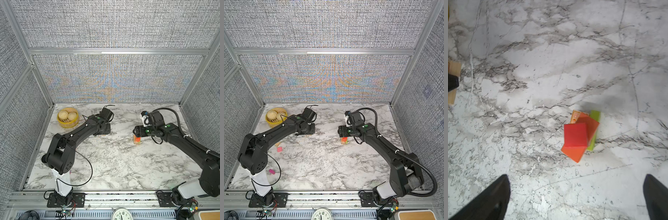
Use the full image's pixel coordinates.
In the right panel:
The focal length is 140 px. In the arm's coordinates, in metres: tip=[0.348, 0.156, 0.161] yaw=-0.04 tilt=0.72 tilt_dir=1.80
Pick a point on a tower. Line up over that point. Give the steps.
Tower: at (580, 133)
Where the gripper would land: (595, 155)
Gap right in the image ≈ -0.010 m
Gap up in the image ≈ 0.033 m
Image right, in the arm's axes = (cos(yaw), sin(yaw)) = (cos(-0.04), sin(-0.04)) = (0.999, -0.040)
Image up, in the arm's axes = (-sin(yaw), cos(yaw)) = (0.040, 0.999)
Move = gap right × image right + gap up × image up = -0.010 × (0.999, -0.040) + 0.033 × (0.040, 0.999) = (-0.009, 0.033) m
New position = tip + move = (0.348, 0.156) + (-0.009, 0.033) = (0.339, 0.189) m
Length of the move = √((-0.009)² + 0.033²) = 0.034 m
Already lined up (within 0.02 m)? 0.034 ≥ 0.02, so no
